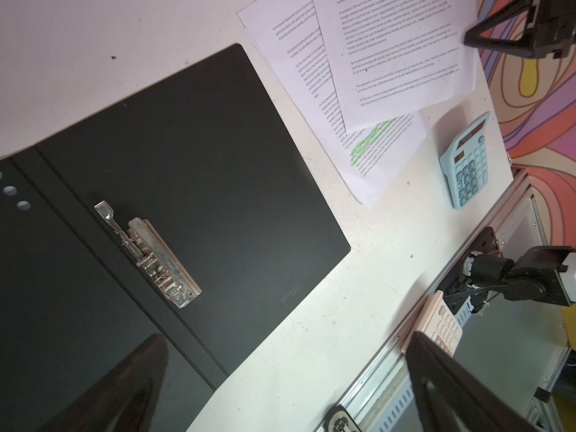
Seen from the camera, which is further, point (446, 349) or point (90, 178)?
point (446, 349)

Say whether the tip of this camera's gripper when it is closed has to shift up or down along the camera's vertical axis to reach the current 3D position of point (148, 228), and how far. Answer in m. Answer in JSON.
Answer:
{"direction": "up", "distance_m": 0.037}

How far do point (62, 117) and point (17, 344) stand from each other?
19.9 cm

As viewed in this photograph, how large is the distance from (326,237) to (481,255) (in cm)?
35.8

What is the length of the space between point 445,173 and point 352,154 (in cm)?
21.7

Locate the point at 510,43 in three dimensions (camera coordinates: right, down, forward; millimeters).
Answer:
(273, -199, 299)

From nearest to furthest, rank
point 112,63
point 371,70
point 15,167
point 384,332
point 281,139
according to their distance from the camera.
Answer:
1. point 15,167
2. point 112,63
3. point 281,139
4. point 371,70
5. point 384,332

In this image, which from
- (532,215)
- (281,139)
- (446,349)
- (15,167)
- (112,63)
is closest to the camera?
(15,167)

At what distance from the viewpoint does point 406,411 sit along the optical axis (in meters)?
0.44

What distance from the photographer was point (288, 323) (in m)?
0.34

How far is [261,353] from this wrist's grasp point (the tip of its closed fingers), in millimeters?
258

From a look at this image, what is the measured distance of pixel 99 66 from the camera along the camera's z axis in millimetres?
234

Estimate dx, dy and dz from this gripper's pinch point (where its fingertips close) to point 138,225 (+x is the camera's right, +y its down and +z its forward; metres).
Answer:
(-0.155, -0.040, 0.156)

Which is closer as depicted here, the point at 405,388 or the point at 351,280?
the point at 351,280

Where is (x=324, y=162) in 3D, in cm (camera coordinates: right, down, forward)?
(5.4, -7.3, 35.3)

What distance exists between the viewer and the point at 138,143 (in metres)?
0.25

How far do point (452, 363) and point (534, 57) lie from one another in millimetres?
397

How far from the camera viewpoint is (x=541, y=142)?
55.7 cm

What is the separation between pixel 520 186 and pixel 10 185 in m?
0.90

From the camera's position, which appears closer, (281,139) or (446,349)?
(281,139)

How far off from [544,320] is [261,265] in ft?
2.73

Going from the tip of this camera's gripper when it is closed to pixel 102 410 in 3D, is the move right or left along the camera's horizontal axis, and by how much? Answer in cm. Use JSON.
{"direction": "left", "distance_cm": 4.5}

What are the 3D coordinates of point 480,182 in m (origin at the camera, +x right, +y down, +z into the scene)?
(0.387, -0.064, 0.495)

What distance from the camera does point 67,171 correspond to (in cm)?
22.6

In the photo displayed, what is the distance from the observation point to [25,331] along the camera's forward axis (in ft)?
0.71

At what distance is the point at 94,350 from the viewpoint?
0.24 metres

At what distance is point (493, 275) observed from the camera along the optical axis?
453 millimetres
